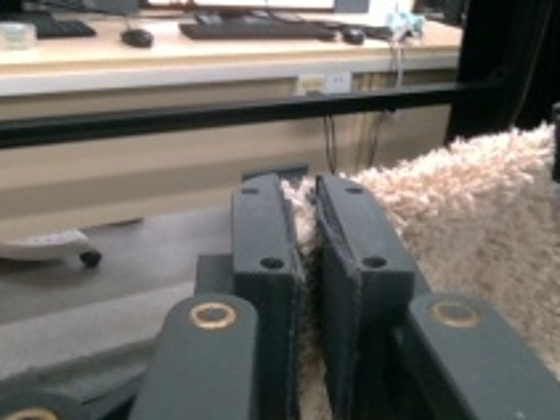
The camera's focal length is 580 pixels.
Pixel 386,184 lies at roughly 16 cm from the camera.
The camera is separated from pixel 513,51 by 142 cm.
Looking through the camera, pixel 112,229 is about 202 cm away.
From the lens, pixel 33,370 is about 138 cm away.
The camera's distance to pixel 465,128 comes out to 149 cm.
Of pixel 155,315 and pixel 542,22, the camera is closer to pixel 542,22.
